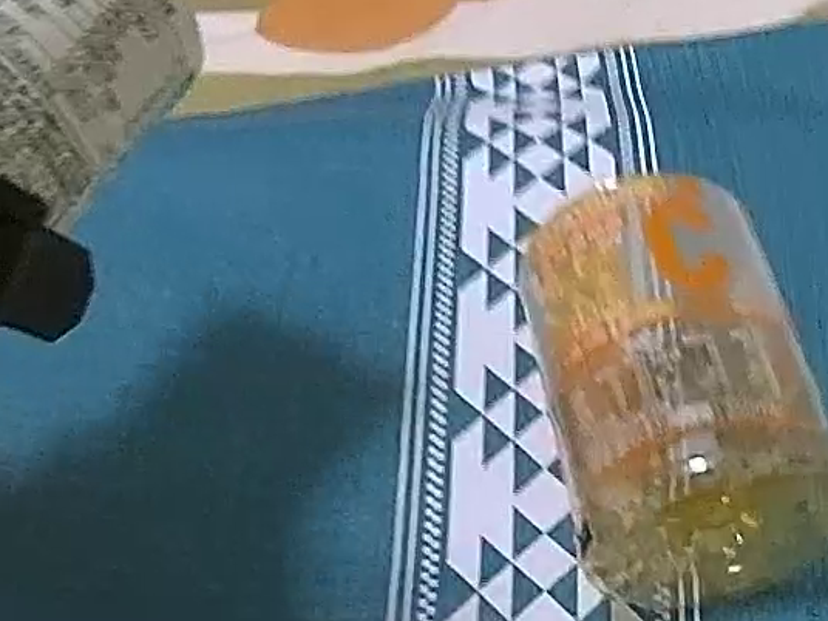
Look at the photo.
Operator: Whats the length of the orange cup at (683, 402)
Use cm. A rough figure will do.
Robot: 10 cm
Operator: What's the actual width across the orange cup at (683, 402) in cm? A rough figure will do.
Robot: 5 cm
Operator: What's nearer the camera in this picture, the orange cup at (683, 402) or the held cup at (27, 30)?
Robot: The held cup
